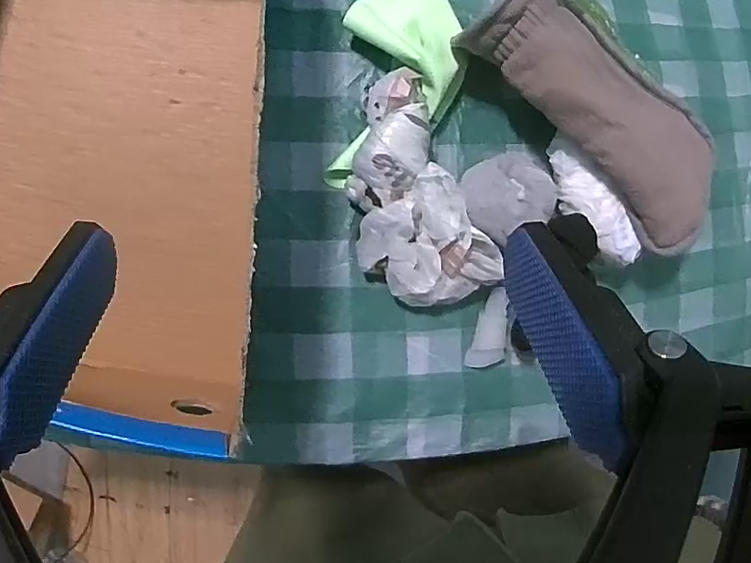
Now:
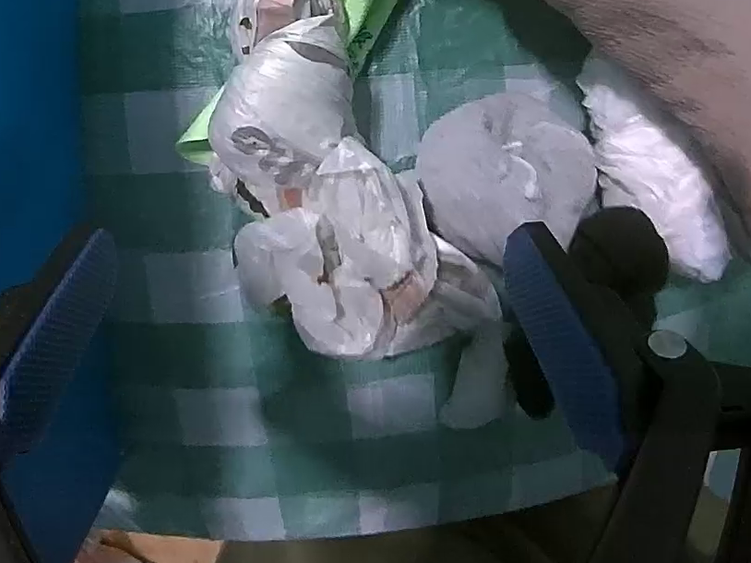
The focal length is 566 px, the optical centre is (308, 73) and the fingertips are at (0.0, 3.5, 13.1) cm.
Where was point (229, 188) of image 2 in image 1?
[360, 193]
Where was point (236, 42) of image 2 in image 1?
[370, 115]
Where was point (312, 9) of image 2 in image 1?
[414, 100]
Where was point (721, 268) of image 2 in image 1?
[634, 254]
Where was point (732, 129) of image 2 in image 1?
[634, 172]
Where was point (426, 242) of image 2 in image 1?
[466, 225]
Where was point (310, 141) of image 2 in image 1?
[412, 164]
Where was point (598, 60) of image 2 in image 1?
[558, 136]
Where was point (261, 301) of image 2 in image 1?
[364, 268]
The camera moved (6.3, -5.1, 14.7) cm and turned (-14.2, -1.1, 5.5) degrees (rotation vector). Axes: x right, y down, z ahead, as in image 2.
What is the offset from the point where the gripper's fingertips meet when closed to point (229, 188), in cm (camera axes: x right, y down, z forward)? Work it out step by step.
Match in image 1: (360, 193)
Lens distortion: small
Without the rotation = (360, 193) rotated by (14.2, 1.1, -5.5) degrees = (374, 45)
Disparity in x = 374 - 229 = 145 px
Pixels from centre = 374 - 308 = 66 px
Depth = (focal length * move right - pixels from centre * move ahead) / disparity = (566 * 6.3 - 66 * 14.7) / 145 = (3565.8 - 970.2) / 145 = 2595.6 / 145 = 17.9 cm
Right of the camera = (x - centre x) * depth / focal length = (229 - 308) * 17.9 / 566 = -2.5 cm
Down from the camera = (y - centre y) * depth / focal length = (188 - 73) * 17.9 / 566 = 3.6 cm
From the fingertips = (right, down, depth) - fingertips = (-2.5, 3.6, 17.9) - (0.0, 3.5, 13.1) = (-2.5, 0.1, 4.8) cm
Is that point where the fingertips would close? no
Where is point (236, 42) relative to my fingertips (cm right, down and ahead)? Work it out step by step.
Match in image 1: (370, 115)
Lens distortion: small
Without the rotation = (370, 115) rotated by (14.2, 1.1, -5.5) degrees = (379, -33)
Disparity in x = 379 - 236 = 143 px
Pixels from centre = 379 - 308 = 71 px
Depth = (focal length * move right - pixels from centre * move ahead) / disparity = (566 * 6.3 - 71 * 14.7) / 143 = (3565.8 - 1043.7) / 143 = 2522.1 / 143 = 17.6 cm
Right of the camera = (x - centre x) * depth / focal length = (236 - 308) * 17.6 / 566 = -2.2 cm
Down from the camera = (y - centre y) * depth / focal length = (42 - 73) * 17.6 / 566 = -1.0 cm
From the fingertips = (right, down, depth) - fingertips = (-2.2, -1.0, 17.6) - (0.0, 3.5, 13.1) = (-2.2, -4.5, 4.5) cm
Is that point where the fingertips would close? no
